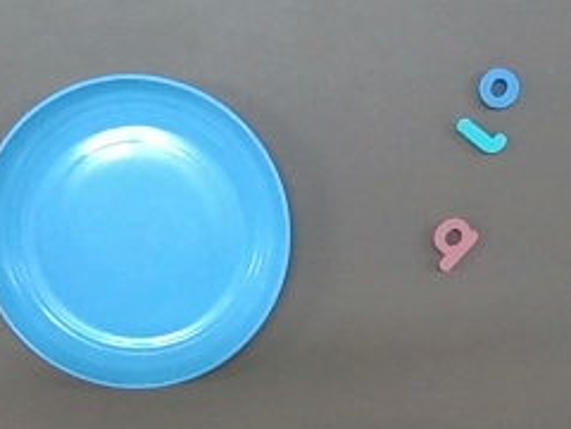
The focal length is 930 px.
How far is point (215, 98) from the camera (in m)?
0.589
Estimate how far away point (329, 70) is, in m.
0.585
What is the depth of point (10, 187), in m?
0.586
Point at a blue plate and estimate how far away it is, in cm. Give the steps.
Position in the image: (136, 232)
Endpoints: (133, 75), (133, 389)
Span in pixels = 389 - 75 = 314 px
Real span ≈ 19.9 cm
Depth = focal length * real span / span in pixels = 930 * 19.9 / 314 = 58.9 cm
